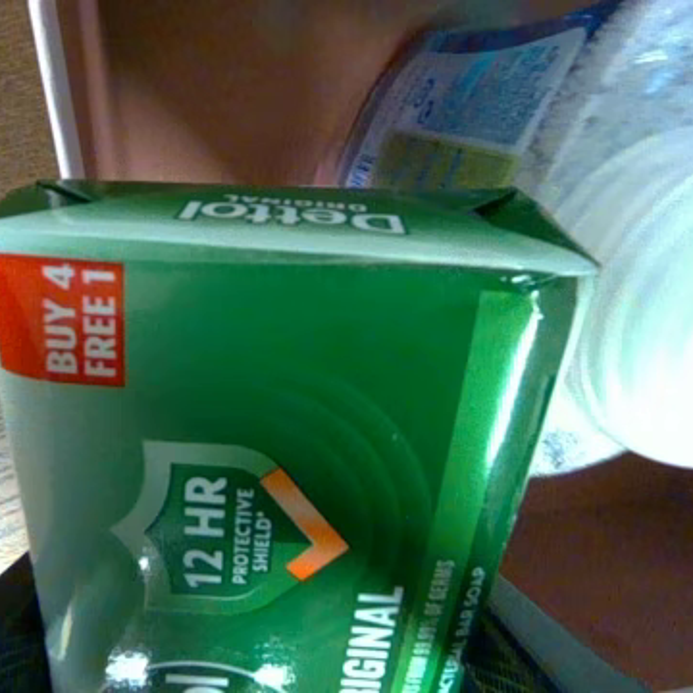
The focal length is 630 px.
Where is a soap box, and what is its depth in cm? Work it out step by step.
Location: (280, 349)
Opposite edges: (10, 436), (538, 436)
Span in the image = 538 - 10 = 528 px
Physical span ≈ 5.0 cm
Depth = focal length * physical span / span in the image = 630 * 5.0 / 528 = 6.0 cm
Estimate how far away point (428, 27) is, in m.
0.17
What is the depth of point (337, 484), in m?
0.06
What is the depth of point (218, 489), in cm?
6.2
